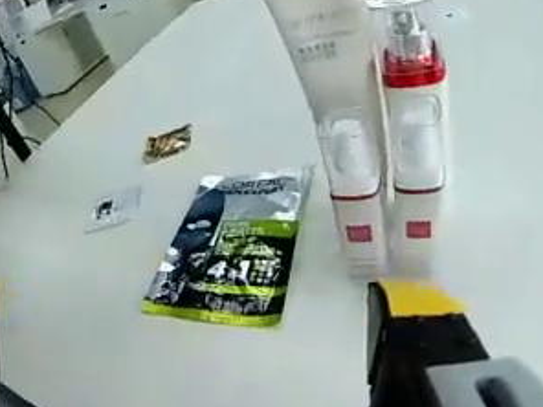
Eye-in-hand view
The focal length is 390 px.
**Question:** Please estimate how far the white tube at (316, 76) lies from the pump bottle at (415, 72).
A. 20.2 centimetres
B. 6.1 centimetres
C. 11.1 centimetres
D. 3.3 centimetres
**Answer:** B

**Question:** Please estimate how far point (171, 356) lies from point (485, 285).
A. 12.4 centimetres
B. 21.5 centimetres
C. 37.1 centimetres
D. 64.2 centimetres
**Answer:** B

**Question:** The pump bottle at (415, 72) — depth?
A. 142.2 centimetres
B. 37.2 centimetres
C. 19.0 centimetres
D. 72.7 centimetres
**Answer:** C

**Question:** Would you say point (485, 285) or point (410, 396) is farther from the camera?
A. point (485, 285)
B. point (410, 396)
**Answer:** A

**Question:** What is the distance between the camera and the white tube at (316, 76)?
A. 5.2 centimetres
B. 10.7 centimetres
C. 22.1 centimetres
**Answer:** C

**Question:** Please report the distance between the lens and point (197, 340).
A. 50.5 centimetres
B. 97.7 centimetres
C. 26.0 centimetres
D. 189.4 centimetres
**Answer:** C

